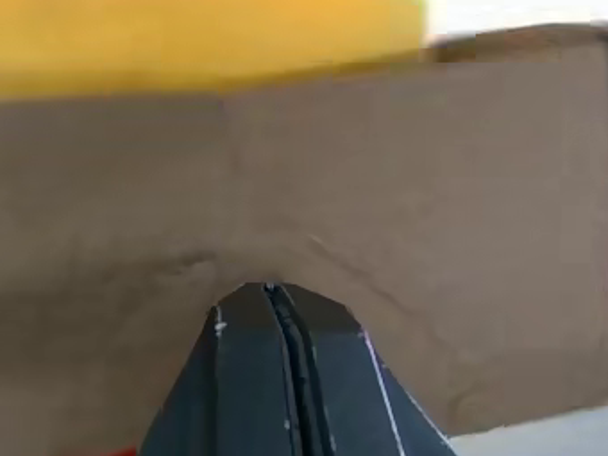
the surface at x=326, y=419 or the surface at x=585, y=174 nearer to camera surface at x=326, y=419
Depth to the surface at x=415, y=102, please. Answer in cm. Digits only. 10.4
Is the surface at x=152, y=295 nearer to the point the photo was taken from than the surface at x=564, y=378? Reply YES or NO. YES
